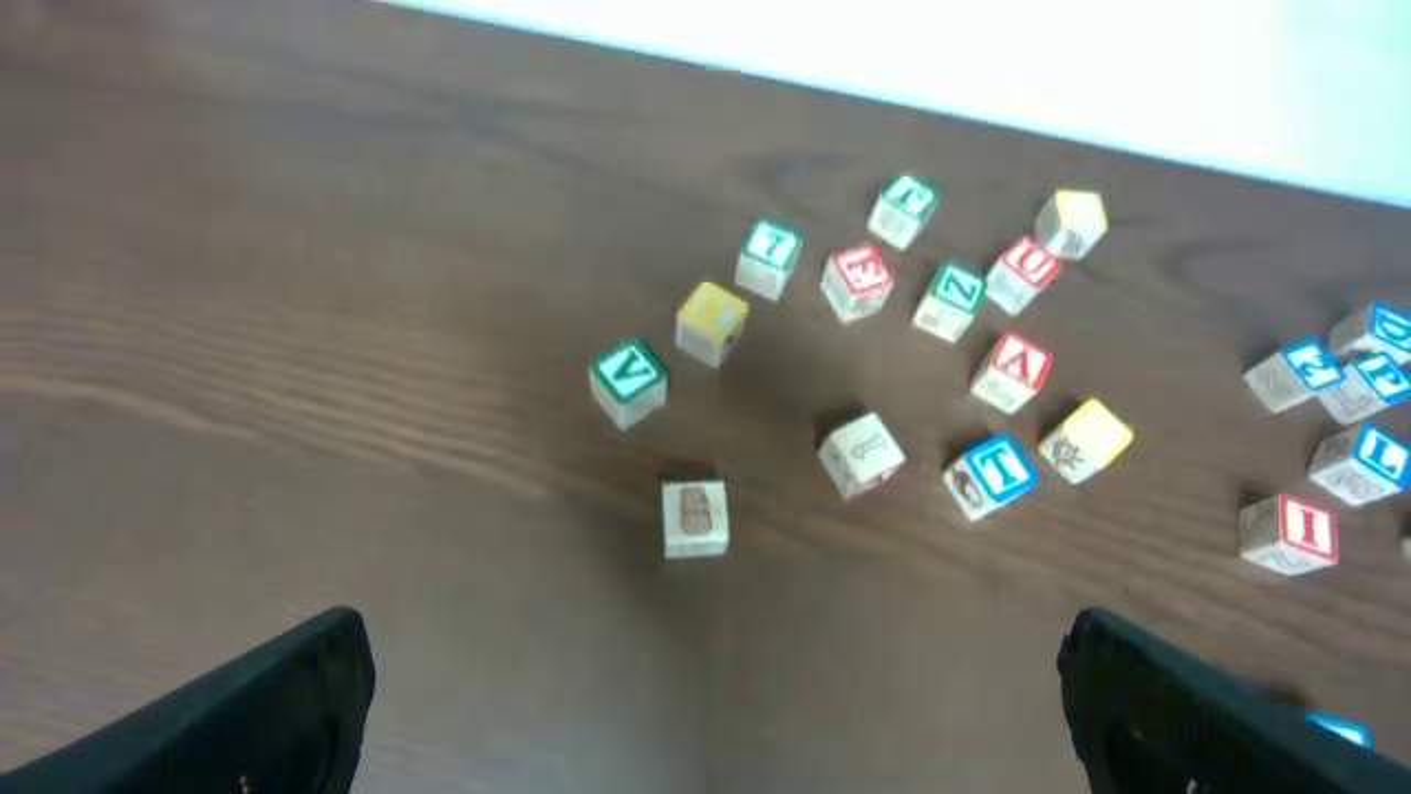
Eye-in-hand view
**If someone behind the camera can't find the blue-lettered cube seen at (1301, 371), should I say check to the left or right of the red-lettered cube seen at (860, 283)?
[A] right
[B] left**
A

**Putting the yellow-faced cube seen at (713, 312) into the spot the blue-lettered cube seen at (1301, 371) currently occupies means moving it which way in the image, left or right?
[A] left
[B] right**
B

